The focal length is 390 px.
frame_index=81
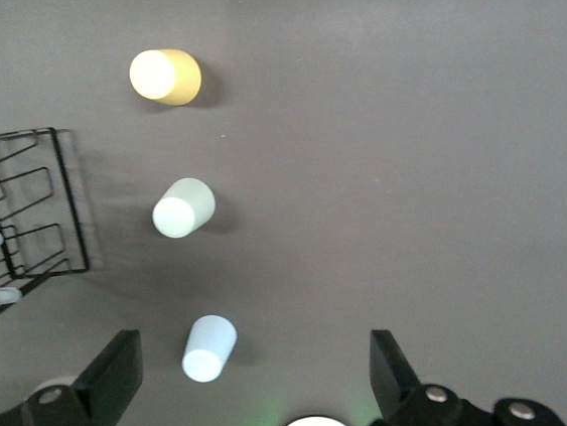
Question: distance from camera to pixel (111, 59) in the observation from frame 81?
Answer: About 53.5 centimetres.

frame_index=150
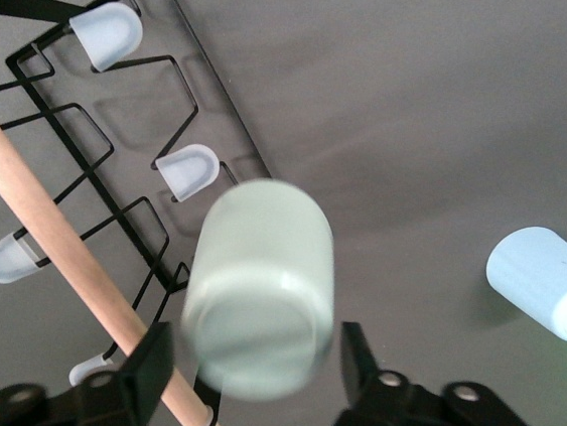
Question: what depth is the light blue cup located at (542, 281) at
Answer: About 31.9 centimetres.

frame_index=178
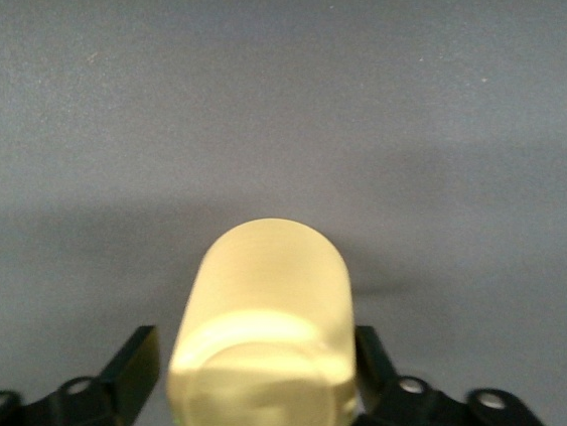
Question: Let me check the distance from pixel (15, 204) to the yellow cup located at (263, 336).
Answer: About 14.4 centimetres.

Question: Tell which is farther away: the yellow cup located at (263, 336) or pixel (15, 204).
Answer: Pixel (15, 204).

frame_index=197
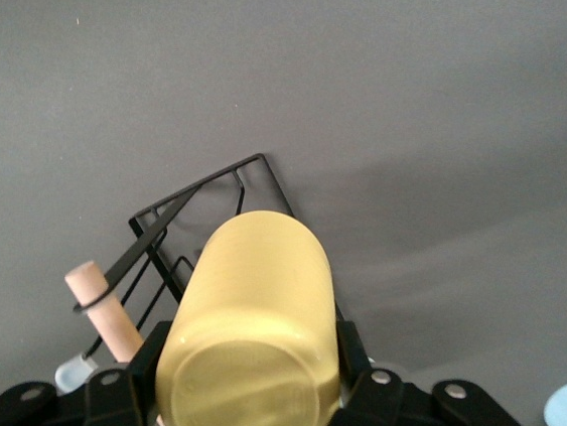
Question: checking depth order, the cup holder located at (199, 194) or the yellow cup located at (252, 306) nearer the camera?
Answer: The yellow cup.

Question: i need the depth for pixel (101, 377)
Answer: About 11.2 centimetres.

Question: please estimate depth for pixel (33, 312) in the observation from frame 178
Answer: About 19.0 centimetres.

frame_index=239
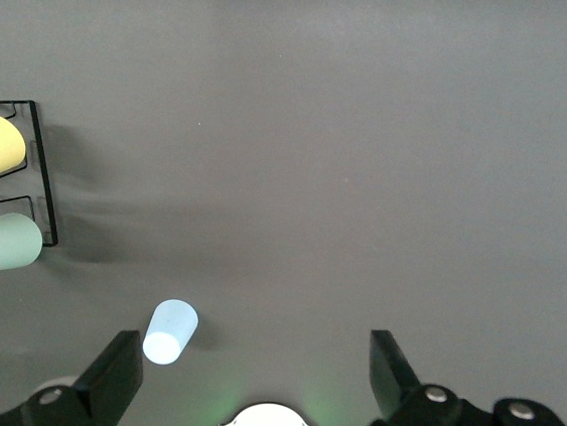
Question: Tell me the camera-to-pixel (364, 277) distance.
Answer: About 64.3 centimetres.

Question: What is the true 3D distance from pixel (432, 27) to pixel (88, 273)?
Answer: About 64.3 centimetres.

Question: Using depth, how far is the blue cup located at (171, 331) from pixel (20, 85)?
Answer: About 42.2 centimetres.

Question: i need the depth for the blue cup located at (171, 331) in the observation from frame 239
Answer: About 58.4 centimetres.

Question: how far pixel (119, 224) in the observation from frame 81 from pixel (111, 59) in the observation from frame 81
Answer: About 24.4 centimetres.

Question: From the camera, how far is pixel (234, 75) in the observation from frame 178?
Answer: About 17.0 centimetres.

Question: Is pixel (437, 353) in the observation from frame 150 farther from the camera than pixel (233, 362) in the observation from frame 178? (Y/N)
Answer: Y.

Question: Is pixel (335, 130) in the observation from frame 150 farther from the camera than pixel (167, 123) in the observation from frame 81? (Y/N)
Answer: N.

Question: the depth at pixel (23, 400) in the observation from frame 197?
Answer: About 10.0 centimetres.

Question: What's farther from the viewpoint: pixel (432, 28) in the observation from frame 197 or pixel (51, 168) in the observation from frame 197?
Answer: Pixel (51, 168) in the observation from frame 197.

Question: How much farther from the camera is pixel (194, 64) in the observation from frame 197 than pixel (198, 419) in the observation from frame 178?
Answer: 18.0 centimetres.

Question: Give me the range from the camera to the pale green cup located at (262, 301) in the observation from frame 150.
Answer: About 13.0 centimetres.

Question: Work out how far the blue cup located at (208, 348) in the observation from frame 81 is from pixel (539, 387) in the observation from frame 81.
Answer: About 55.4 centimetres.

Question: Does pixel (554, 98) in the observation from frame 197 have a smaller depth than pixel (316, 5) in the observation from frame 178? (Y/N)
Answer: N.

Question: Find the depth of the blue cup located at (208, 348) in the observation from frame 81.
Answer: About 57.6 centimetres.

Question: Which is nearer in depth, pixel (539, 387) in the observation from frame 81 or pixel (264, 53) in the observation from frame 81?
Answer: Pixel (264, 53) in the observation from frame 81.

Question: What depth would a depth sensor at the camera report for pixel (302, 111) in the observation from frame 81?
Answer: About 54.7 centimetres.

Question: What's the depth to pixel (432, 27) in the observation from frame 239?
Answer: About 52.7 centimetres.

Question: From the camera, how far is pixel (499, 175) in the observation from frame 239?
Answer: About 59.2 centimetres.

